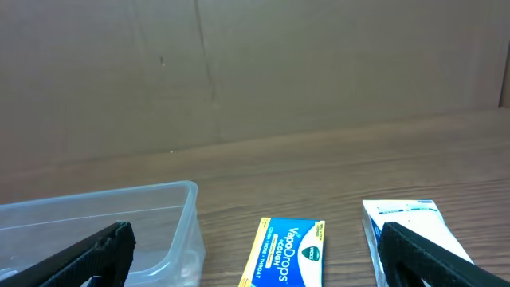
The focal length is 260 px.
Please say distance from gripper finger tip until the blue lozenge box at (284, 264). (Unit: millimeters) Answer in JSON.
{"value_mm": 195}
